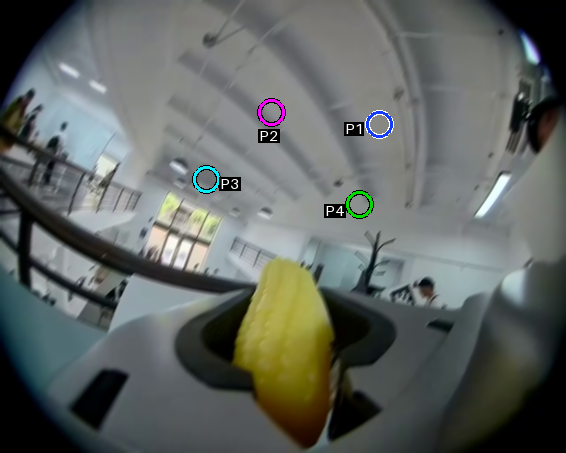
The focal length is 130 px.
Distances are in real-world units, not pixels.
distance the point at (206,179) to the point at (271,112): 470 cm
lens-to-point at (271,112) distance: 232 cm
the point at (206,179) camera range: 558 cm
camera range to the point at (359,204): 402 cm
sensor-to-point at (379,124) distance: 163 cm
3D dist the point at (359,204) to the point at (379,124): 273 cm
